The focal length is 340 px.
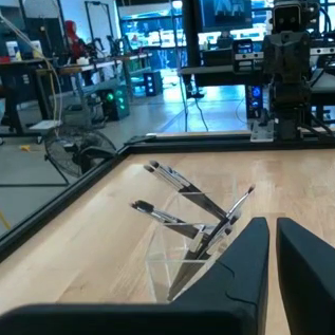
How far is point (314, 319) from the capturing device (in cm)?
6.6

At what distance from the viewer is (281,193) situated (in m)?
0.53

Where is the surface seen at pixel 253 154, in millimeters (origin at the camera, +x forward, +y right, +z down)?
(724, 186, -28)

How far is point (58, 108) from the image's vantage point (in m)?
4.60

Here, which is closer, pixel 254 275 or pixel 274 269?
pixel 254 275

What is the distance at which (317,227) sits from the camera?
42.4cm

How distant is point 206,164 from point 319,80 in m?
0.68

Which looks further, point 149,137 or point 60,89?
point 60,89

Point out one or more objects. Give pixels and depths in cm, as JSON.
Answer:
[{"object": "sticks", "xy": [204, 200], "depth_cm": 37.0}]

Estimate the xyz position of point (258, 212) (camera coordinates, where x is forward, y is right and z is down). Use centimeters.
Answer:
(48.8, 13.3, 6.7)

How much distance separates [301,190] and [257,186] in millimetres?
76

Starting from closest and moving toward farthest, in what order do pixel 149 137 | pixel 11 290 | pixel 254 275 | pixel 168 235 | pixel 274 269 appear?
1. pixel 254 275
2. pixel 274 269
3. pixel 11 290
4. pixel 168 235
5. pixel 149 137

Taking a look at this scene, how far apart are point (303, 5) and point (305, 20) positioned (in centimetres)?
2.4

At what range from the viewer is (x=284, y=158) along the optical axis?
26.61 inches

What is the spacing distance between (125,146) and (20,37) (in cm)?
423.1

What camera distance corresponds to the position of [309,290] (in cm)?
6.8

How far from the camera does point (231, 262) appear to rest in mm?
71

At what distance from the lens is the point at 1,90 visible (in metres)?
4.51
